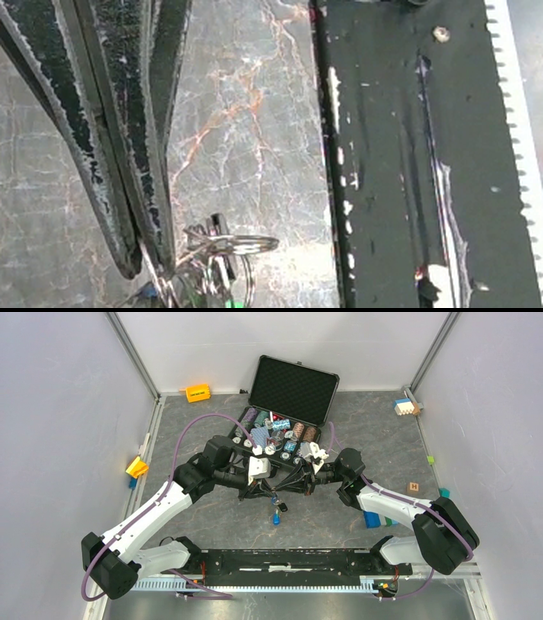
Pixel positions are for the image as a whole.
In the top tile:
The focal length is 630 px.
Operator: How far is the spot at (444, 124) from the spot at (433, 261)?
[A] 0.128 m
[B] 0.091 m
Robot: B
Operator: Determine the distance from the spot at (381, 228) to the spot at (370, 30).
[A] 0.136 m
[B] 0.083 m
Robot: A
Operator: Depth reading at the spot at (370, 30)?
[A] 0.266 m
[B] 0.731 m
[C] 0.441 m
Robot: C
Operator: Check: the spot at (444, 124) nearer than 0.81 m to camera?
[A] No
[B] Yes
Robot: B
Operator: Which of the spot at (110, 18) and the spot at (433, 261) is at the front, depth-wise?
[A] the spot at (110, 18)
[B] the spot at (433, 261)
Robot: A
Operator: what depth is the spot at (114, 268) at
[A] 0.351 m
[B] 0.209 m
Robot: A
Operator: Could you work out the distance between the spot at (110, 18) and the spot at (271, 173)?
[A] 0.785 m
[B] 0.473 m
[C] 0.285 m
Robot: C
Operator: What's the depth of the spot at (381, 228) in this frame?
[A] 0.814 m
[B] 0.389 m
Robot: B
